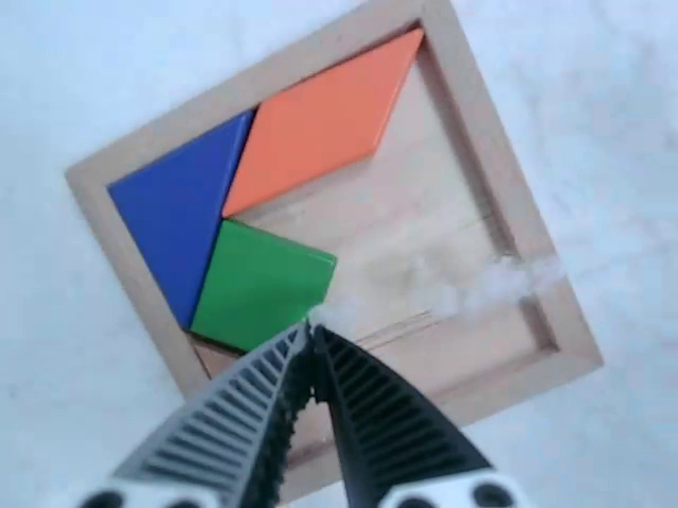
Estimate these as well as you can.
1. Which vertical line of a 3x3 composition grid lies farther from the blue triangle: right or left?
right
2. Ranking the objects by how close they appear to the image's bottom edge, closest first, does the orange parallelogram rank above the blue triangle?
no
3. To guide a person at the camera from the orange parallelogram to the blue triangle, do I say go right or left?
left
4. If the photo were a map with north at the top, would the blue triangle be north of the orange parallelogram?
no
